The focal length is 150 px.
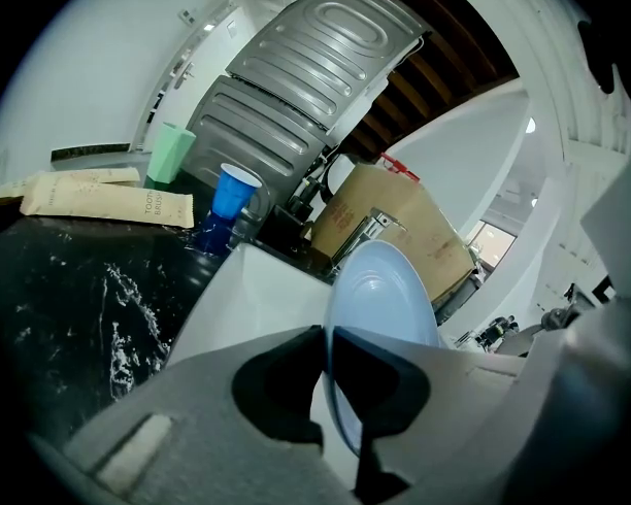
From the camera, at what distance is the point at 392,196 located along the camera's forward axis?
0.391 meters

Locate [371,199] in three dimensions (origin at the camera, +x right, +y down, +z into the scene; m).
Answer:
(0.180, -0.172, 0.467)

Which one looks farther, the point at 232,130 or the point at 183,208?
the point at 232,130

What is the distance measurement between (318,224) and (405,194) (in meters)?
0.489

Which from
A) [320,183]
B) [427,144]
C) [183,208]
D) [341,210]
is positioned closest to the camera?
[183,208]

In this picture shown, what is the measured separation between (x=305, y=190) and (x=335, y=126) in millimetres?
419

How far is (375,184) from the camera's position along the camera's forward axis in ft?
1.568

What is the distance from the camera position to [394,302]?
167mm

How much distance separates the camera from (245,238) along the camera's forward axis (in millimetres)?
248

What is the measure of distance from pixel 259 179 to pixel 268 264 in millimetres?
394

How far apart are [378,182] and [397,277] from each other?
41.1cm

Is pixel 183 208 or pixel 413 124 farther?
pixel 413 124

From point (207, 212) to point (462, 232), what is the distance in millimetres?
1075

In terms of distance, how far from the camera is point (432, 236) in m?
0.394

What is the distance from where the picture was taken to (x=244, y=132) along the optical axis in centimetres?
43.5

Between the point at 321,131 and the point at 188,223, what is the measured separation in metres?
0.522

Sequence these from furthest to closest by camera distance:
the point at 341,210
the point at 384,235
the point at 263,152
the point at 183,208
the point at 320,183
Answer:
the point at 341,210
the point at 263,152
the point at 384,235
the point at 320,183
the point at 183,208

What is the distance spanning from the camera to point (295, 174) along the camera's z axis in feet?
1.732

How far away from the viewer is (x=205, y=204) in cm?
23.6

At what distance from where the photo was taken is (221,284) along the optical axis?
0.179 metres

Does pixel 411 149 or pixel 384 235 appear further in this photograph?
pixel 411 149

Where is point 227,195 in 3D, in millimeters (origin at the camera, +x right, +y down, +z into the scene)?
(-138, -89, 218)

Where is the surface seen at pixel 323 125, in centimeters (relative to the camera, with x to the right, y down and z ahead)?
(2.3, -44.5, 45.1)
